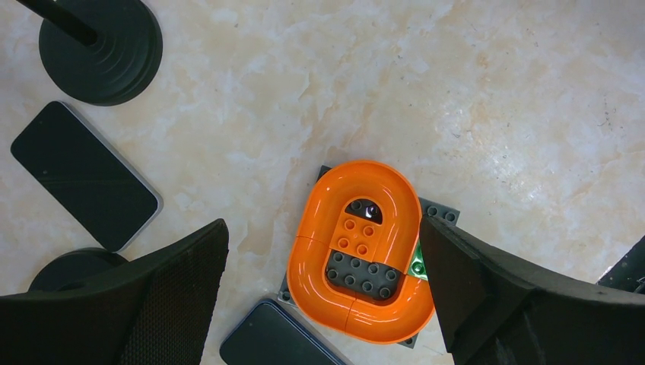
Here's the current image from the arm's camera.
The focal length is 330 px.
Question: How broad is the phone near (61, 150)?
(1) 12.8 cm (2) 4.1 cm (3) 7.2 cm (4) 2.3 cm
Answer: 3

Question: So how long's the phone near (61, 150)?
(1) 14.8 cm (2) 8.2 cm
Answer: 1

